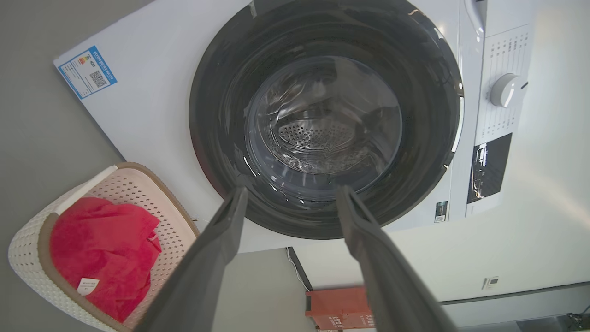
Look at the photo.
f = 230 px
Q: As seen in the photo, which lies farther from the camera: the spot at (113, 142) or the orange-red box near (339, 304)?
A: the orange-red box near (339, 304)
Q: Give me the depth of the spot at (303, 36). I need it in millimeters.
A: approximately 335 millimetres
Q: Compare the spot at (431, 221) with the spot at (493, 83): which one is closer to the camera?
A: the spot at (493, 83)
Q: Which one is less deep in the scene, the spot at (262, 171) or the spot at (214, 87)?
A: the spot at (214, 87)
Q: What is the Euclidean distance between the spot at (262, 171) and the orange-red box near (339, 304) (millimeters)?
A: approximately 1453 millimetres
